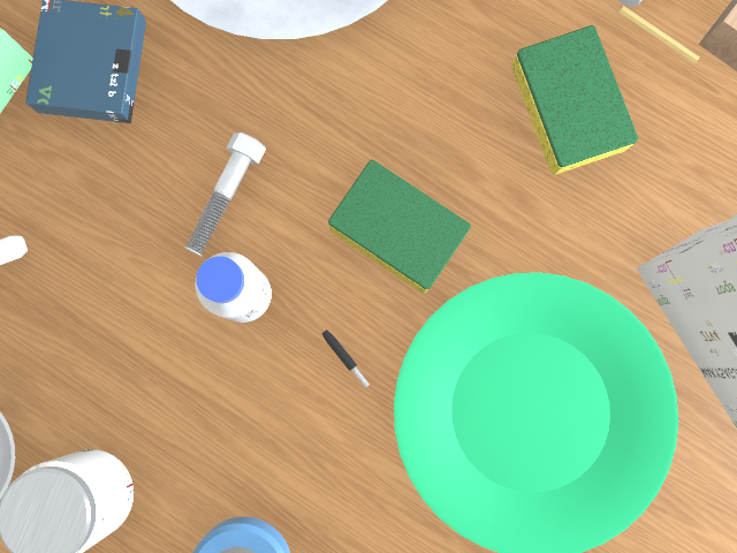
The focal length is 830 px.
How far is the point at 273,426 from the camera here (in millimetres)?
638

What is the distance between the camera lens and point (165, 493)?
24.86 inches

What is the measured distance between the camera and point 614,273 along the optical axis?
65.5 centimetres

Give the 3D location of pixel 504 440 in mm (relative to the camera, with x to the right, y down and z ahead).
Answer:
(104, 126, 636)

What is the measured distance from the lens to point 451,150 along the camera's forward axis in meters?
0.66

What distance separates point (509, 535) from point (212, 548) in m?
0.22

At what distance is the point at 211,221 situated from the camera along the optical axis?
2.092 feet

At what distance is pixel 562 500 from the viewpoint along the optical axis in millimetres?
629

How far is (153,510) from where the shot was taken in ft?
2.07

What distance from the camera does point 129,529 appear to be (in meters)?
0.63

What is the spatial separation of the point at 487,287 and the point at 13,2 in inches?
17.80

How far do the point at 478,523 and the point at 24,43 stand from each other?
52.6 centimetres

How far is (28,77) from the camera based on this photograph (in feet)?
2.18

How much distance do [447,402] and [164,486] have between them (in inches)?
8.98

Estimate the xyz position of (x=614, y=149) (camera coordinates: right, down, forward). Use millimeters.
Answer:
(186, -97, 635)

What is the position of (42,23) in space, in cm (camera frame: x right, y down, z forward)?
(-25.8, -20.0, 64.1)
